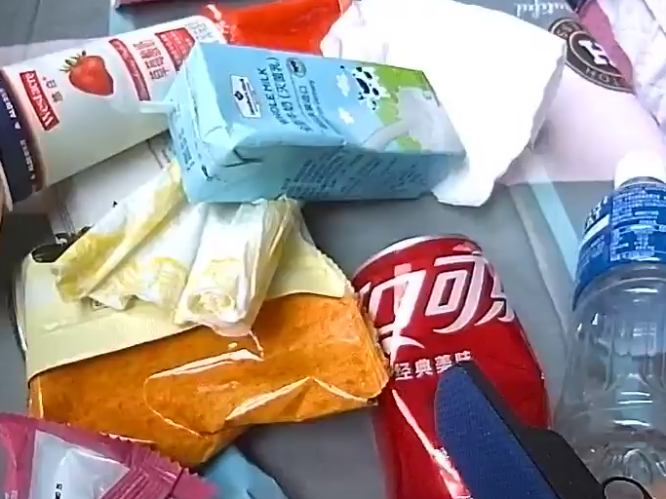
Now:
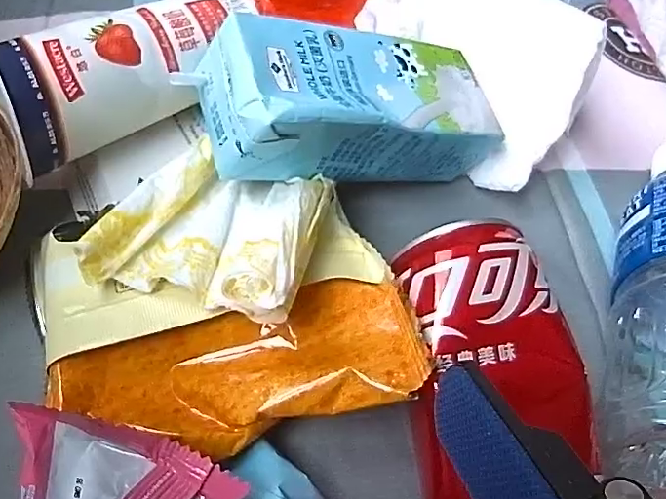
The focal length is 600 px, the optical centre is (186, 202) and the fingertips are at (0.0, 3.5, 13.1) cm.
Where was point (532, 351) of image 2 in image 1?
[488, 358]
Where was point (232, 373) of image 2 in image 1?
[201, 385]
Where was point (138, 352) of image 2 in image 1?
[113, 365]
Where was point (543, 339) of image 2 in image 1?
[499, 346]
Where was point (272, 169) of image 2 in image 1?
[238, 191]
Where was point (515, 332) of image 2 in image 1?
[471, 341]
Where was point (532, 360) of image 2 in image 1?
[489, 366]
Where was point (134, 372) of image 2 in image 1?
[109, 385]
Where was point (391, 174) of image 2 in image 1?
[354, 193]
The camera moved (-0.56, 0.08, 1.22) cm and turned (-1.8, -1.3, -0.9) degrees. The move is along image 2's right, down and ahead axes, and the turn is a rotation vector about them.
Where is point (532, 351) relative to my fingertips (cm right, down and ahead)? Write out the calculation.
Match in image 1: (488, 358)
Lens distortion: too large to triangulate
Depth by eye ~ 15.5 cm
Right of the camera ~ 10.4 cm
Down from the camera ~ 4.5 cm
Offset = (right, down, depth) - fingertips = (10.4, 4.5, 15.5) - (0.0, 3.5, 13.1) = (10.4, 1.0, 2.4) cm
Between the fingers? no
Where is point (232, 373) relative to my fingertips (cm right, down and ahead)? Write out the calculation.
Match in image 1: (201, 385)
Lens distortion: small
With the camera's turn undone = (201, 385) rotated by (1.8, 1.3, 0.9) degrees = (212, 365)
Parallax in x = 212 - 232 = -20 px
Pixels from centre = 212 - 186 = 26 px
Depth = (focal length * move right - pixels from centre * move ahead) / parallax = (600 * (-0.56) - 26 * 1.22) / (-20) = (-336 - 31.72) / (-20) = -367.72 / (-20) = 18.4 cm
Right of the camera ~ 1.5 cm
Down from the camera ~ 5.4 cm
Offset = (right, down, depth) - fingertips = (1.5, 5.4, 18.4) - (0.0, 3.5, 13.1) = (1.5, 1.9, 5.3) cm
Between the fingers? no
